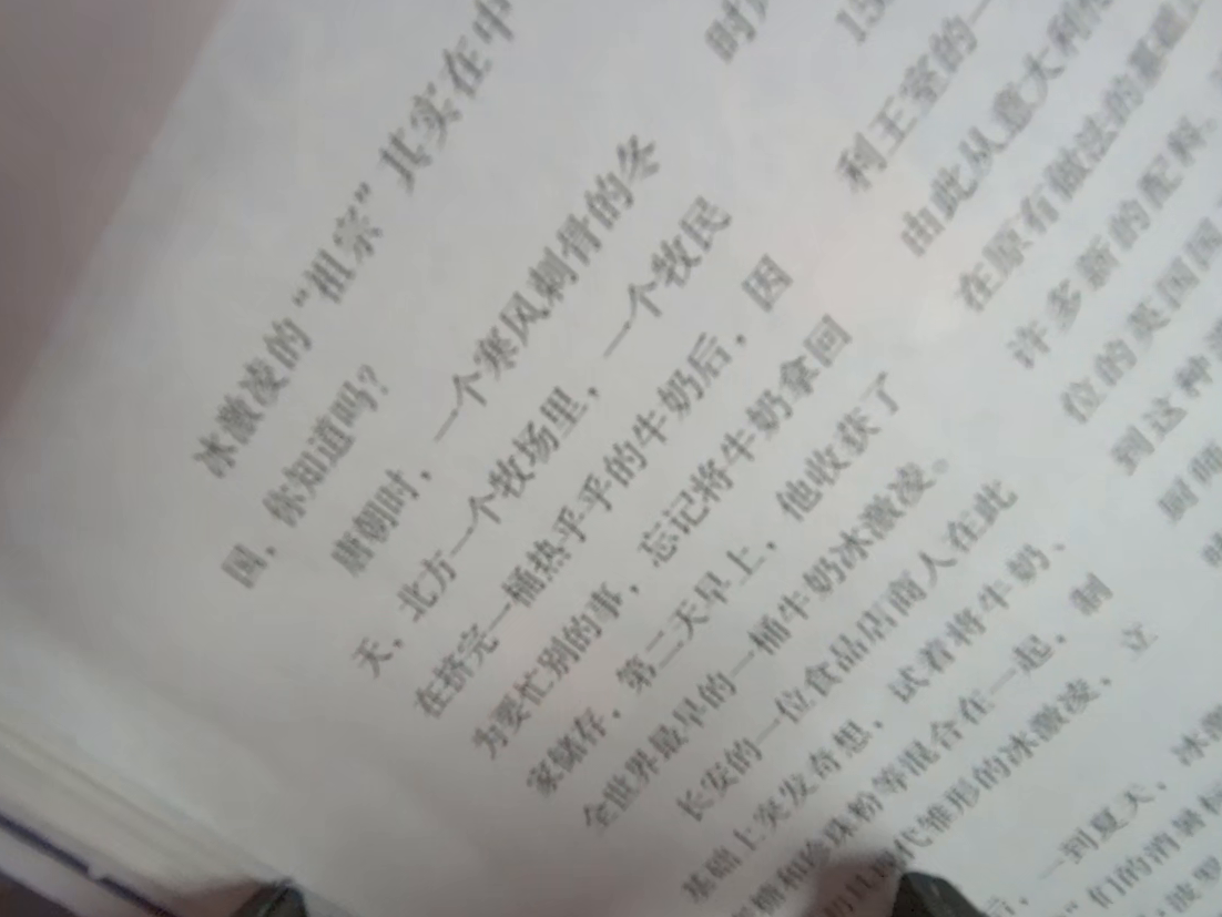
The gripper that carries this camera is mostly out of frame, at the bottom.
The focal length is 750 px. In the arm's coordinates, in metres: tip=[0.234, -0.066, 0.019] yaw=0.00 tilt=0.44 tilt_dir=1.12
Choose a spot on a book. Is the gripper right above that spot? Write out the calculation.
Book: at (590, 396)
Where the gripper would land: (598, 900)
Offset right in the image ~ -0.004 m
Offset up in the image ~ 0.061 m
Image right, in the arm's axes = (cos(yaw), sin(yaw)) = (cos(0.00), sin(0.00)) = (1.000, 0.000)
Image up, in the arm's axes = (-sin(yaw), cos(yaw)) = (0.000, 1.000)
Move = offset right * image right + offset up * image up = -0.004 * (1.000, 0.000) + 0.061 * (0.000, 1.000) = (-0.004, 0.061) m
Goal = tip + move = (0.234, -0.066) + (-0.004, 0.061) = (0.230, -0.005) m
Distance to move = sqrt((-0.004)**2 + 0.061**2) = 0.061 m
Lined up (within 0.02 m)? 0.061 >= 0.02, so no
